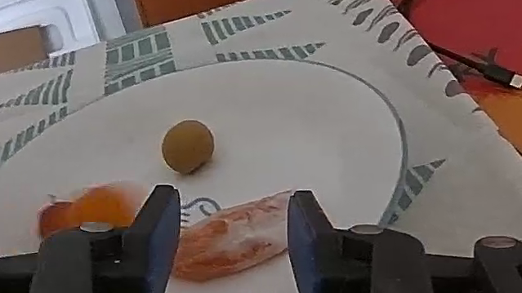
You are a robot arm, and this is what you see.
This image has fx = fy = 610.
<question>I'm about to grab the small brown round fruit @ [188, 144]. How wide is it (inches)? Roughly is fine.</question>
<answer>1</answer>
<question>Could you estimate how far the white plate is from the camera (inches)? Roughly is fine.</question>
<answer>12</answer>
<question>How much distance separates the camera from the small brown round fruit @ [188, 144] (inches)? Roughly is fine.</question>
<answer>12</answer>
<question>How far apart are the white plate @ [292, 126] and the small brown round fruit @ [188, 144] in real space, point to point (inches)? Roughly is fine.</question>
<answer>2</answer>
